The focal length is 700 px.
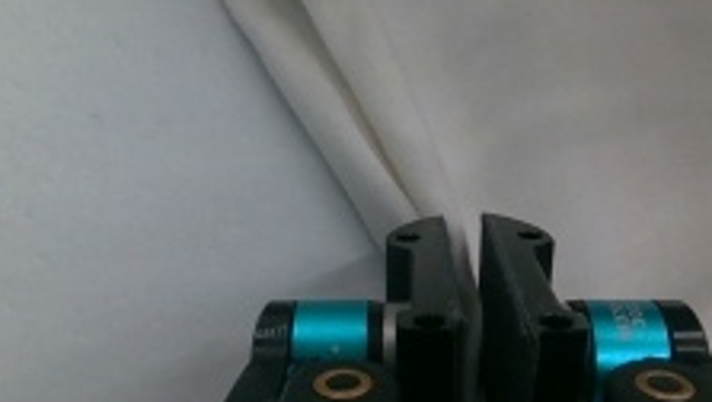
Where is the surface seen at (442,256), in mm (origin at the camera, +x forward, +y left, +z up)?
(93, -12, -8)

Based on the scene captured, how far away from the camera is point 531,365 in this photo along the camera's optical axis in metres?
0.077

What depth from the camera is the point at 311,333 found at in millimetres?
84

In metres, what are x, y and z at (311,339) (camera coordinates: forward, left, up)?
(0.084, 0.005, -0.017)

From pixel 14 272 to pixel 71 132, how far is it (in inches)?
1.05

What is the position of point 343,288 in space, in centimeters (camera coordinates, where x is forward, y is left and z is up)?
(11.2, 0.2, -1.4)

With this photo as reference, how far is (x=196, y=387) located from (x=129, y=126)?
0.048 m

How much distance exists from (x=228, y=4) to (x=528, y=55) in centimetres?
6.1

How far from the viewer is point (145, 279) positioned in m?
0.107

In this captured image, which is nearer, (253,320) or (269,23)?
(253,320)

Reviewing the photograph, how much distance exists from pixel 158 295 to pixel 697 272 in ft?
0.301

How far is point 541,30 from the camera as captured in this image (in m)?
0.151

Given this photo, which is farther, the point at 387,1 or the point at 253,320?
the point at 387,1

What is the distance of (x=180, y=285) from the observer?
0.108 m

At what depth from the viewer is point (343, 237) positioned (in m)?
0.118

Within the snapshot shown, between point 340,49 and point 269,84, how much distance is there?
1.6 centimetres

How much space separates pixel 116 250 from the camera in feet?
0.356

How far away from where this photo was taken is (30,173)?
0.113 meters

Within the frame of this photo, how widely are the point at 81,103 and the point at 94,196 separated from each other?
19mm

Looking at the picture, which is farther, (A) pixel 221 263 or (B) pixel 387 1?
(B) pixel 387 1

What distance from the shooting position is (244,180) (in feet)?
0.395
